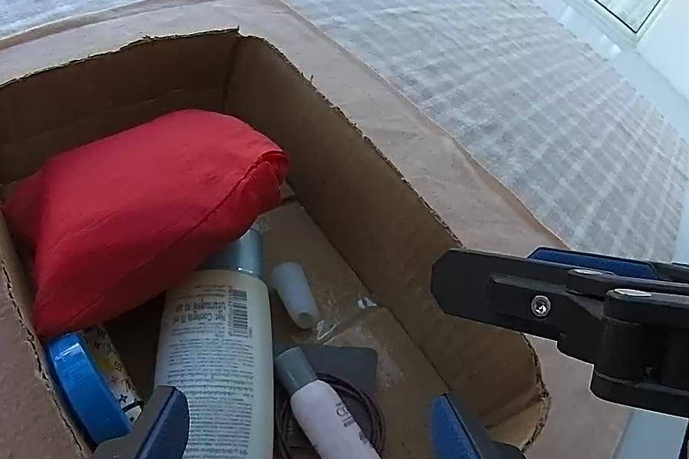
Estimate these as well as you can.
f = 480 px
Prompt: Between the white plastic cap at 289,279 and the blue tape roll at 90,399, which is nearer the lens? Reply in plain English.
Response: Depth-wise, of the blue tape roll at 90,399 and the white plastic cap at 289,279, the nearer is the blue tape roll.

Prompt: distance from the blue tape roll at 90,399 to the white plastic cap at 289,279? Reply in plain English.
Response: Between the blue tape roll at 90,399 and the white plastic cap at 289,279, the distance is 11.8 centimeters.

